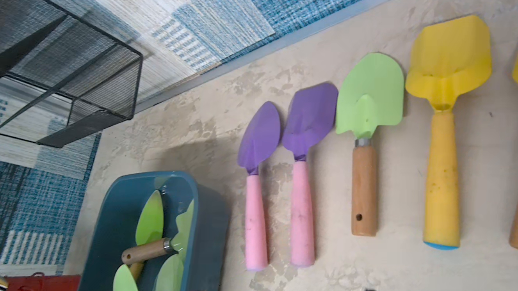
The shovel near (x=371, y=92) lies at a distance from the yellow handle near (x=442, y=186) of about 0.12 m.
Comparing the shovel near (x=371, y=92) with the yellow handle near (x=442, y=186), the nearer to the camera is the yellow handle.
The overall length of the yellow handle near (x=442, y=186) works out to 0.10 m.
